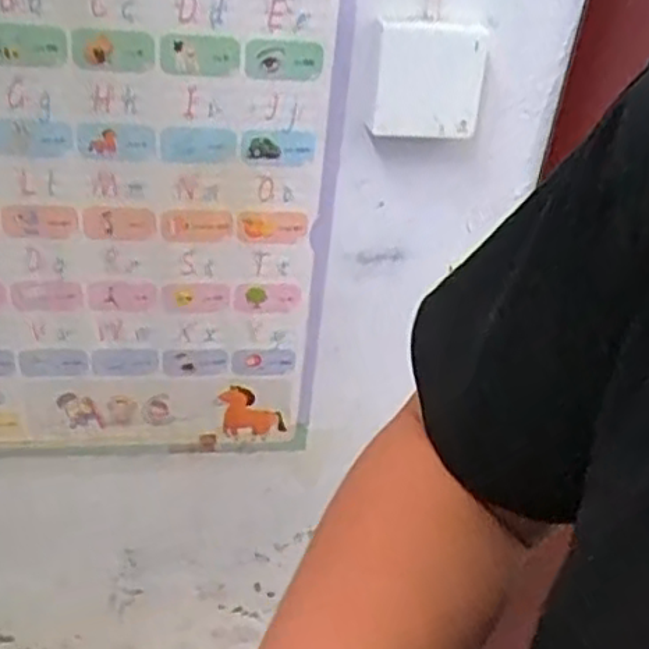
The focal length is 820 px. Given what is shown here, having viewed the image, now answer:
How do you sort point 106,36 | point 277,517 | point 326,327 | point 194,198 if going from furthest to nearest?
point 277,517
point 326,327
point 194,198
point 106,36

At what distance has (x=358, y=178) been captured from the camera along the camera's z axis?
0.716 metres

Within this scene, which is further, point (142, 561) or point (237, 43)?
point (142, 561)

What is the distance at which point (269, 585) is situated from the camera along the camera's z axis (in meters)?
0.967

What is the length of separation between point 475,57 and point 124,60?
0.274m

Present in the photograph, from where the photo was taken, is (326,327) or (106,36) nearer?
(106,36)

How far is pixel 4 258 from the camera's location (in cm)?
69.7

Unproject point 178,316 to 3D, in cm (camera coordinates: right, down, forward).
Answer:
(-13.5, -0.7, 76.2)

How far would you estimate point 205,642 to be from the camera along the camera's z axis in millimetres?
998

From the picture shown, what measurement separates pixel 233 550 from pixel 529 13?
24.63 inches

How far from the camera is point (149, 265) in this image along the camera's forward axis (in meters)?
0.727

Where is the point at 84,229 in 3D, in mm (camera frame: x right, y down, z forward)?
(-206, -82, 705)

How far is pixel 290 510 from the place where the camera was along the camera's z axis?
0.897 m

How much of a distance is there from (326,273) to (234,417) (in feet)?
0.593

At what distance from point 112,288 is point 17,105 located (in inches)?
6.93

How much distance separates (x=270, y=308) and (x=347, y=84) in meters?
0.218

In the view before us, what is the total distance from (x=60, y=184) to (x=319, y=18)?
24.9 centimetres

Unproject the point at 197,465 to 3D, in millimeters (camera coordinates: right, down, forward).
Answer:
(-132, 147, 847)

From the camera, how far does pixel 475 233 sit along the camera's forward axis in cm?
77.6

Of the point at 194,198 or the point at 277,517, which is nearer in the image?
the point at 194,198

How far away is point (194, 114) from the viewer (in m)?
0.671

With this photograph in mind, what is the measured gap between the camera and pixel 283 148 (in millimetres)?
700

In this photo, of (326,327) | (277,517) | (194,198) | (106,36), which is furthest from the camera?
(277,517)
